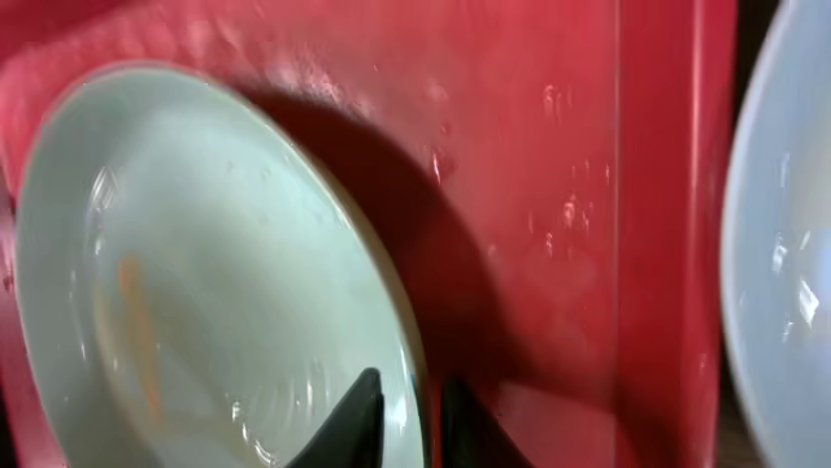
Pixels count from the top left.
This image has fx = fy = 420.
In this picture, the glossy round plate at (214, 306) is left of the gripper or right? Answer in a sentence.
From the hand's current position, the glossy round plate at (214, 306) is to the left.
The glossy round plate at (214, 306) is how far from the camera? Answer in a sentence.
The glossy round plate at (214, 306) sits 13.8 cm from the camera.
